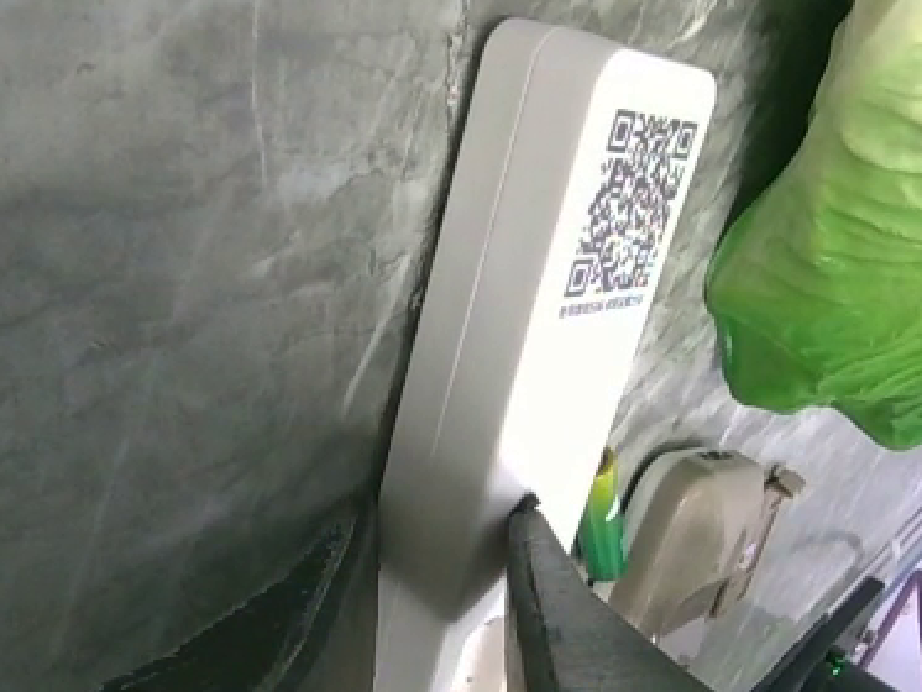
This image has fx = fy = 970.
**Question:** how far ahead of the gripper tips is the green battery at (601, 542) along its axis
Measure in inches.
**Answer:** 1.2 inches

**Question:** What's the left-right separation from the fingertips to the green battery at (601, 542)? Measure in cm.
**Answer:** right by 3.1 centimeters

